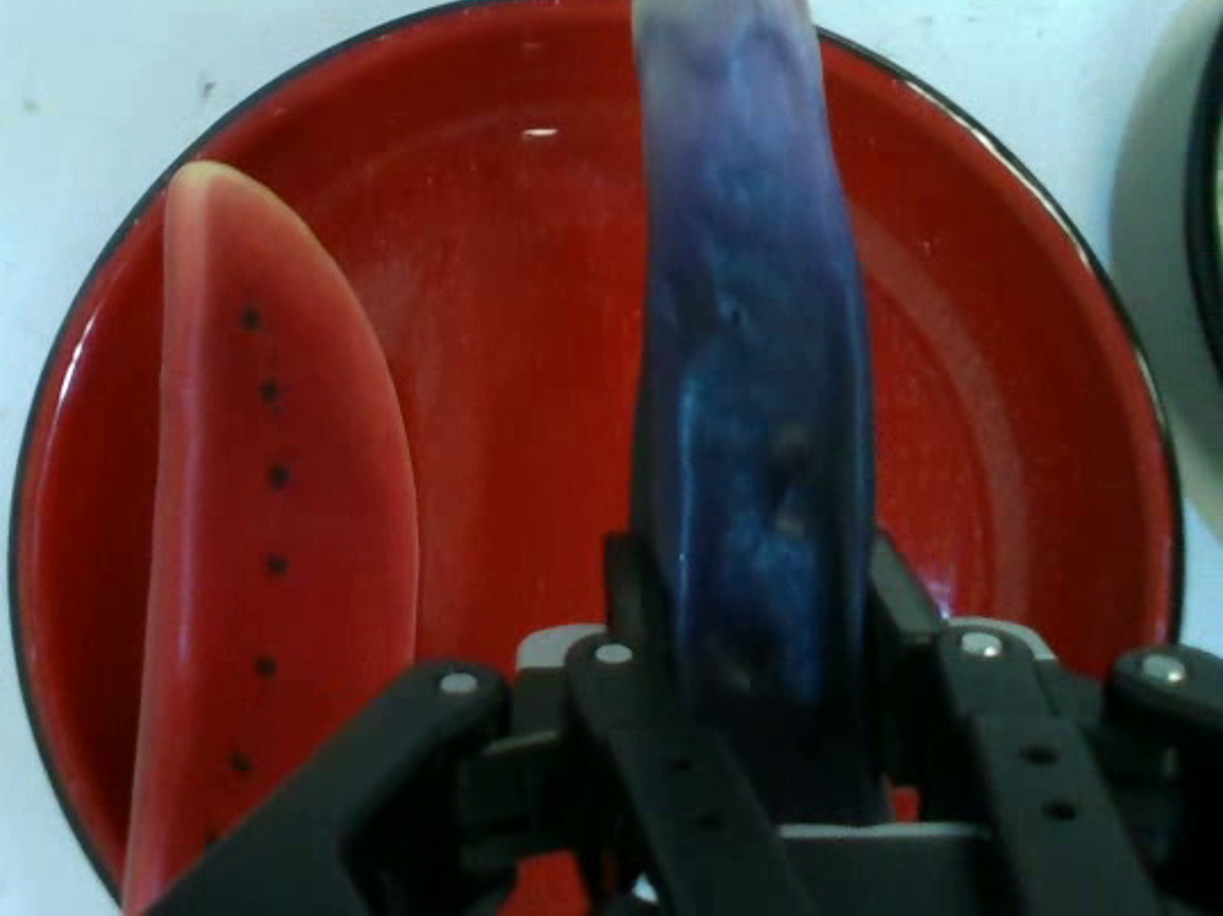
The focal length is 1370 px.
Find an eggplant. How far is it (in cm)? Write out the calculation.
Pixel: (749, 414)
Edge pixels: (647, 326), (867, 319)
Apparent size = √((867 - 647)² + (326 - 319)²) = 220 px
True size ≈ 2.5 cm
Depth = focal length × true size / apparent size = 1370 × 2.5 / 220 = 15.6 cm
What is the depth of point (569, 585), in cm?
31.6
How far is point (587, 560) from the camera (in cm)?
31.7
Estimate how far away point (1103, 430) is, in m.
0.286
